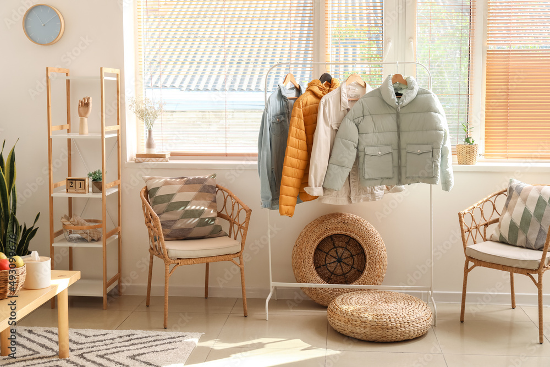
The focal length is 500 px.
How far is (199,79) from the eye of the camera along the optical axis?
12.2 ft

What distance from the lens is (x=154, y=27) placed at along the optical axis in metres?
3.69

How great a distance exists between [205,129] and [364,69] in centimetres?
123

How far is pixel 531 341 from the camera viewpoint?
2797mm

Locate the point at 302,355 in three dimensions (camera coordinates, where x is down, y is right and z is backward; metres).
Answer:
(0.90, 0.15, -2.66)

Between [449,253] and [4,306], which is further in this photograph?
[449,253]

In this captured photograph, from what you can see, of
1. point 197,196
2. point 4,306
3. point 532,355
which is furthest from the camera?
point 197,196

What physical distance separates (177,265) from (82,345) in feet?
2.17

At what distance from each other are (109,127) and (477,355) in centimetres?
260

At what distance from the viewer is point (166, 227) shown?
128 inches

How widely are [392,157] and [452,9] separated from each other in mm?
1307

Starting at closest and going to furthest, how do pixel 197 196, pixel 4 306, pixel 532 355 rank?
pixel 4 306 < pixel 532 355 < pixel 197 196

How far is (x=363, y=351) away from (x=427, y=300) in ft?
3.03

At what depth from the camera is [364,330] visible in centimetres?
276

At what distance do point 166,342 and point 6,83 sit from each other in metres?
2.19

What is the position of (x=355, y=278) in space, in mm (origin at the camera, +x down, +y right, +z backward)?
(640, 541, -3412)

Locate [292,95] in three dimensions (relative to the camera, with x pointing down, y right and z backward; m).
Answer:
(-0.56, 0.11, -3.20)

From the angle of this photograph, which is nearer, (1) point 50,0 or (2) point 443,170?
(2) point 443,170

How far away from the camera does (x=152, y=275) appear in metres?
3.64

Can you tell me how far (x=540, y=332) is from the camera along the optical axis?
275 centimetres

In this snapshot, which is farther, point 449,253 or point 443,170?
point 449,253

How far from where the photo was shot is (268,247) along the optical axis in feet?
11.6

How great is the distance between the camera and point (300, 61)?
364 cm
